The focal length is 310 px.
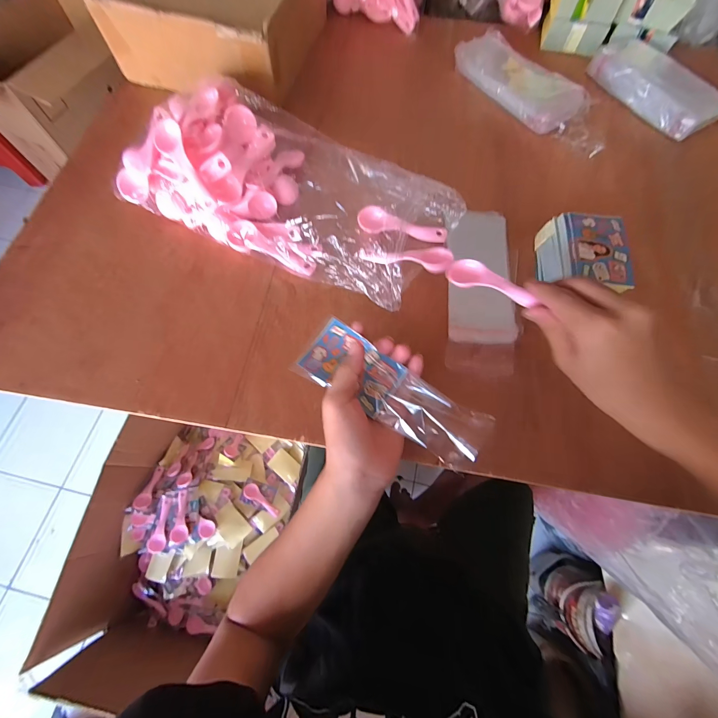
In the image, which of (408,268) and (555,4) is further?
(555,4)

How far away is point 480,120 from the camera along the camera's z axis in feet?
1.599

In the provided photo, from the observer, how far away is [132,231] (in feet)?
1.322

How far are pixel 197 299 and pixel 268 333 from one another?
100mm

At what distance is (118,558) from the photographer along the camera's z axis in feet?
2.538

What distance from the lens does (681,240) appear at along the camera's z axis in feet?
1.398

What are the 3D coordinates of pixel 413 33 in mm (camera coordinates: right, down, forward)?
(99, -597, 576)

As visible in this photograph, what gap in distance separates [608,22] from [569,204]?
0.379m

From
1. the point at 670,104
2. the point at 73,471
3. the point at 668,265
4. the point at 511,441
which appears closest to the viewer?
the point at 511,441

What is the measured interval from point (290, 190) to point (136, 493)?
2.730 ft

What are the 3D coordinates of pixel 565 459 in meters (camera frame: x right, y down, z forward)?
(0.204, 0.099, 0.311)

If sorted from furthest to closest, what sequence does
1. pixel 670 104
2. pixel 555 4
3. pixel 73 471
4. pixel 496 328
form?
1. pixel 73 471
2. pixel 555 4
3. pixel 670 104
4. pixel 496 328

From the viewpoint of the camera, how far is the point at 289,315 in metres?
0.362

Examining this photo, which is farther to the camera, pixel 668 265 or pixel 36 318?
pixel 668 265

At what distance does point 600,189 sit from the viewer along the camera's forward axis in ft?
1.474

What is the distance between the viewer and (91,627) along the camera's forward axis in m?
0.723

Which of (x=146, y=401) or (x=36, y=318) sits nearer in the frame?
(x=146, y=401)

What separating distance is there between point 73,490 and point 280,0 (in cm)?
163.5

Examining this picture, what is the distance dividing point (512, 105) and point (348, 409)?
551 mm

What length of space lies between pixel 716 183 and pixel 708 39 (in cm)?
32.5

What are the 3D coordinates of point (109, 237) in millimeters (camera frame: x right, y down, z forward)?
(-317, -155, 400)

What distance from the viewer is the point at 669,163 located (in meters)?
0.466

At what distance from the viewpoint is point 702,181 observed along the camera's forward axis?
46.9 centimetres
